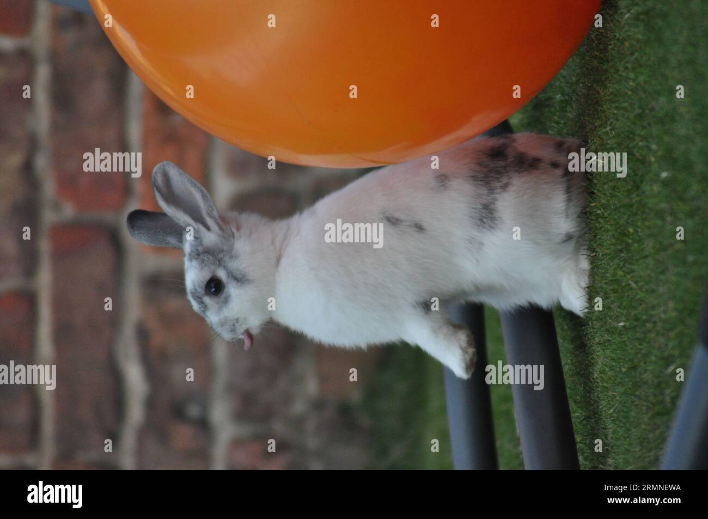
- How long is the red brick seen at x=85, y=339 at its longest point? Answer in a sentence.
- The maximum extent of the red brick seen at x=85, y=339 is roughly 23.6 centimeters.
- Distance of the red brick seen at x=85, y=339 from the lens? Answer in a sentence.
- The distance between the lens and the red brick seen at x=85, y=339 is 118.3 centimeters.
